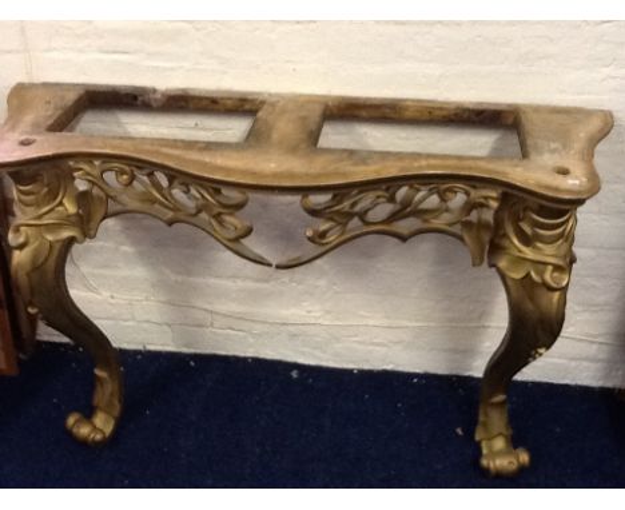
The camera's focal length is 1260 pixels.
A gripper closing on the ball and claw foot at (91, 427) needs an opening of about 0.09 m.
The acanthus leaf carving at (401, 215) has a depth from the camera of 2.54 m.
The cabriole leg at (529, 313) lies at roughly 2.55 m from the camera.
